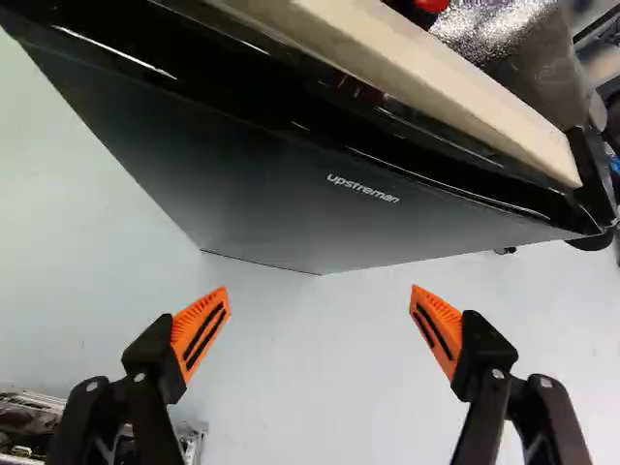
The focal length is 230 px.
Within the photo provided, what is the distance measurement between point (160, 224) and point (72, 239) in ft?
0.800

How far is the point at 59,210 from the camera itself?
27.46 inches

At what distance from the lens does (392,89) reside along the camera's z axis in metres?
0.161

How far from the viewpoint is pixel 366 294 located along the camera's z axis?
1.009 meters

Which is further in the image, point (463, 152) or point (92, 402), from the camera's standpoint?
point (463, 152)

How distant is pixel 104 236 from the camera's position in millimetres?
725

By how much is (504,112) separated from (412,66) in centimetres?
9.3

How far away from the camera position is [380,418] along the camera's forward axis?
921 mm

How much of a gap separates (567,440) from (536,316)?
1809mm

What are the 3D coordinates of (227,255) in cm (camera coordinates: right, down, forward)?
(-31.7, 4.5, 79.4)

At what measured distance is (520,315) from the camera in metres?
1.320

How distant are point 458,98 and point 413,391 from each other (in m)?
1.158

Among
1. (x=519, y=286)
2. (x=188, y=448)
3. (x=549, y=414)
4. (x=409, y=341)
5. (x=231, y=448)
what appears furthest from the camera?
(x=519, y=286)

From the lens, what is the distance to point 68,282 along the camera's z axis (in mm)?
672

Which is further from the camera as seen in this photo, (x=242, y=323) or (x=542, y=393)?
(x=242, y=323)

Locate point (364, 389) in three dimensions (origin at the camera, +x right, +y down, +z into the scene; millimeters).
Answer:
(182, 593, 922)

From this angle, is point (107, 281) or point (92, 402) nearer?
point (92, 402)

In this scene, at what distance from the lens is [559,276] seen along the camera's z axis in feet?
5.003

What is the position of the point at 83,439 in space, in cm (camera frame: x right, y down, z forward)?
(-8.6, 7.2, 7.9)

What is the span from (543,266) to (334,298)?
4.916 feet

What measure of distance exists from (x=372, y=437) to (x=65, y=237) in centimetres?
127.6

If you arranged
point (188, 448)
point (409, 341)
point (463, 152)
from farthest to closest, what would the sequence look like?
1. point (409, 341)
2. point (188, 448)
3. point (463, 152)

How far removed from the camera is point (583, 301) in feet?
5.161
